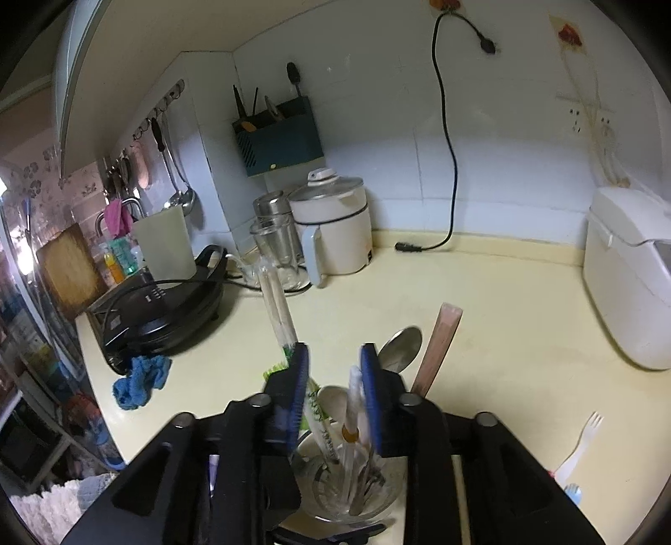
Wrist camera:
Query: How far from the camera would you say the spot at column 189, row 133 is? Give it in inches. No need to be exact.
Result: 20 in
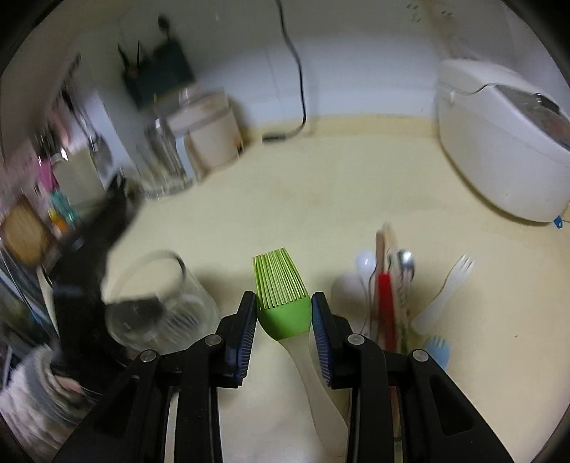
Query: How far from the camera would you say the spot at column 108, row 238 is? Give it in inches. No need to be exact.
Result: 16 in
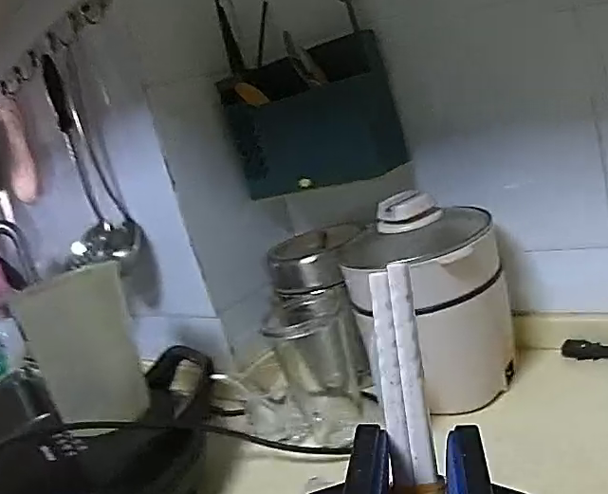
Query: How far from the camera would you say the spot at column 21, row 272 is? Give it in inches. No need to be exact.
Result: 39 in
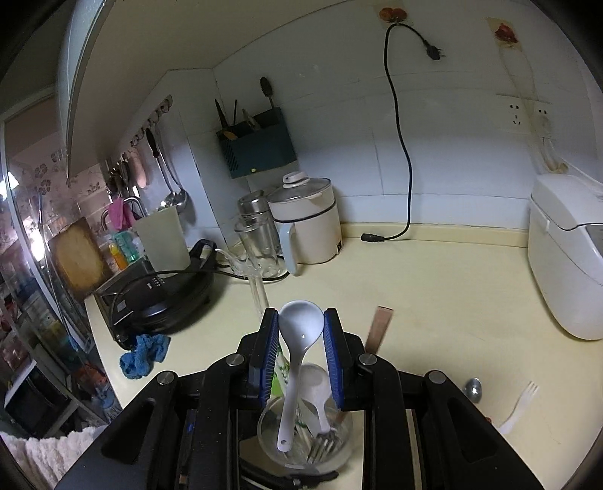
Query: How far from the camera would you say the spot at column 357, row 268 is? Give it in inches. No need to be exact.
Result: 21 in
